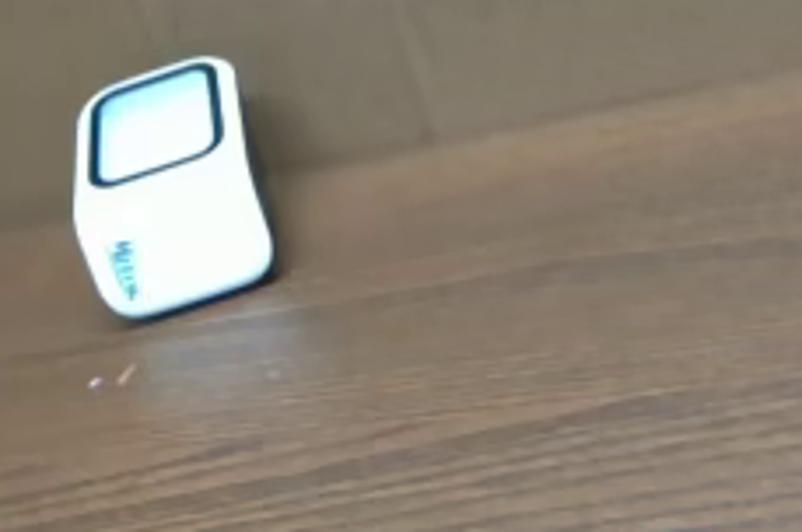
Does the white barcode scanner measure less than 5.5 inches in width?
Yes.

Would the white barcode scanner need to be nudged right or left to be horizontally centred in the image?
Right.

